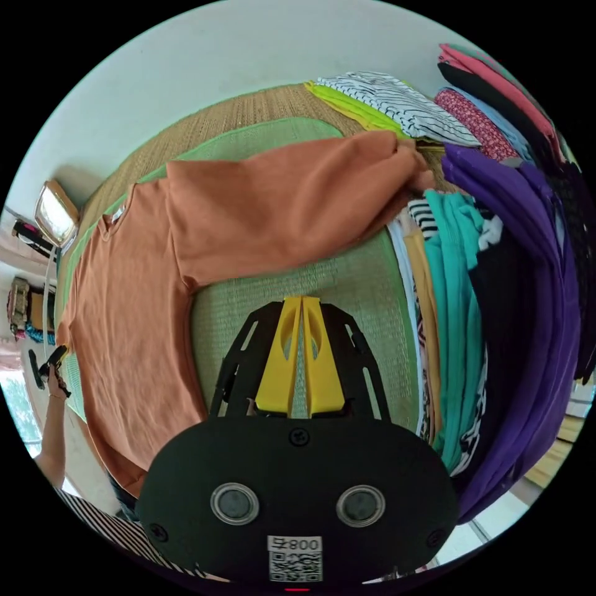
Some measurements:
(1) Checking: how far is the surface at <300, 408> from my camera right now?
[A] 9.5 centimeters
[B] 4.8 centimeters
[C] 37.6 centimeters
[D] 18.9 centimeters
Solution: D
(2) From the camera, how far is the surface at <221, 307>?
[A] 21.6 centimeters
[B] 44.9 centimeters
Solution: A
(3) How far is the surface at <359, 258> to the surface at <432, 239>?
[A] 9.2 centimeters
[B] 20.0 centimeters
Solution: A
(4) How much distance separates the camera from the surface at <432, 239>?
[A] 12.8 centimeters
[B] 5.9 centimeters
[C] 2.8 centimeters
Solution: A
